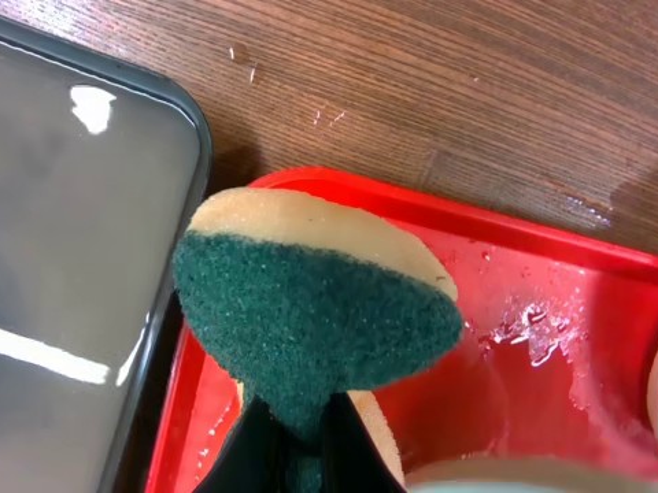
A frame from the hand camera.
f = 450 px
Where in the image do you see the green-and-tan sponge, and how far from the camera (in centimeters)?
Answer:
(317, 322), 8.5 centimeters
